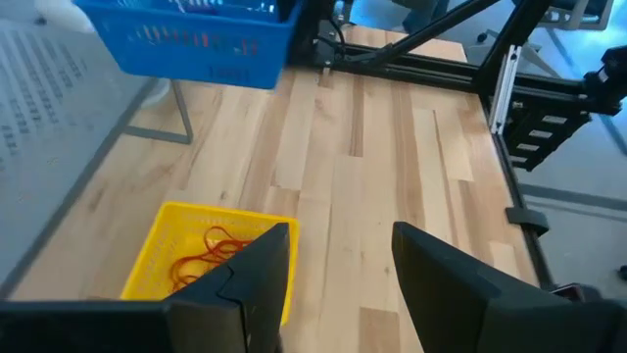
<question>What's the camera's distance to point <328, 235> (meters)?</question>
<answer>0.412 m.</answer>
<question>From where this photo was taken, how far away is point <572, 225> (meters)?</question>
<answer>1.541 m.</answer>
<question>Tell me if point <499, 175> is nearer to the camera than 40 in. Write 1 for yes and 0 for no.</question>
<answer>1</answer>
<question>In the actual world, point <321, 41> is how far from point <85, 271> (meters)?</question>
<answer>0.528 m.</answer>
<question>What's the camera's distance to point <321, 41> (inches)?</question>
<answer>24.2 in.</answer>
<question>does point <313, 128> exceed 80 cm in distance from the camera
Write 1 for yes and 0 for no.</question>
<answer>0</answer>
